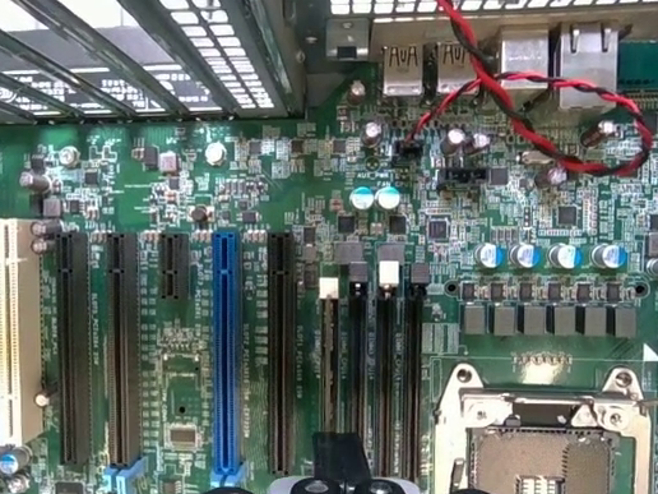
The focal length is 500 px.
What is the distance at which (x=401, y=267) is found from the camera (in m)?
0.185

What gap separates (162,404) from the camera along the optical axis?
0.193 metres

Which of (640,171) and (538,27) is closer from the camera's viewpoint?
(538,27)

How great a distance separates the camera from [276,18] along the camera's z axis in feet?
0.386

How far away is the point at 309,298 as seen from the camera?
0.623ft

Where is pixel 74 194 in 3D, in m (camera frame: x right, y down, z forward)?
(-0.100, -0.021, 0.192)

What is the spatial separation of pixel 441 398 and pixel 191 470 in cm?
10.1

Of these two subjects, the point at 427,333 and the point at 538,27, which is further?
the point at 427,333

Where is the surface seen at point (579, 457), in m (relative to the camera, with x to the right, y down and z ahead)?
(0.092, 0.077, 0.187)

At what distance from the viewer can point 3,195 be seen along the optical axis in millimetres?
192

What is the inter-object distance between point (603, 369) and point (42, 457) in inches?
8.69

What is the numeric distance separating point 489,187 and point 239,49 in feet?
0.352

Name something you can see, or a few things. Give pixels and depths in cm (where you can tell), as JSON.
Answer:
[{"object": "red-black cable", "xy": [504, 79]}, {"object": "motherboard", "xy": [195, 406], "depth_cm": 19.2}, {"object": "processor socket", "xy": [546, 457], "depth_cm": 18.7}]

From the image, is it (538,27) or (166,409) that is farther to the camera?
(166,409)

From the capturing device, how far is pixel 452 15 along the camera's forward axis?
0.078 metres

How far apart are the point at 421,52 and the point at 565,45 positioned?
43 mm

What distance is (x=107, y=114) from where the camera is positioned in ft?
0.608

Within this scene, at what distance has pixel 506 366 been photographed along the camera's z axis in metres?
0.189
